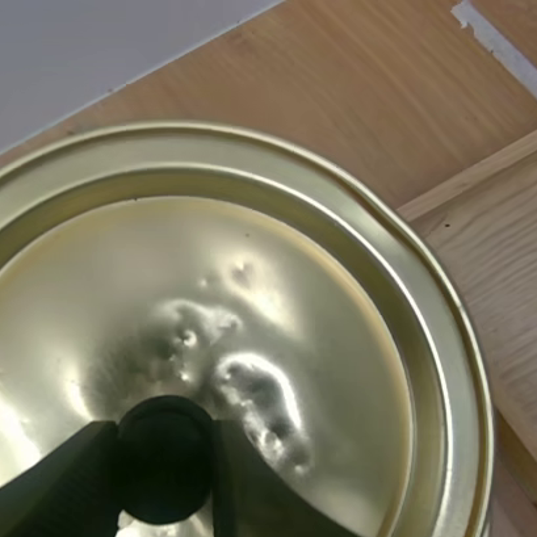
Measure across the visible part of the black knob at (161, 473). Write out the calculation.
Real size ≈ 3.0 cm
Endpoints: (160, 524), (165, 396)
Size in pixels = sqrt((165 - 160)^2 + (524 - 396)^2) = 128 px
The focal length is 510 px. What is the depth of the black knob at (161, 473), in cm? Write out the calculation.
Depth = focal length * real size / size in pixels = 510 * 3.0 / 128 = 12.0 cm
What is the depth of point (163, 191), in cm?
14.9
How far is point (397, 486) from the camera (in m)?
0.143
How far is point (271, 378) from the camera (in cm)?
14.6
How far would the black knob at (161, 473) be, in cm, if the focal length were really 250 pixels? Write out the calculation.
Depth = focal length * real size / size in pixels = 250 * 3.0 / 128 = 5.9 cm
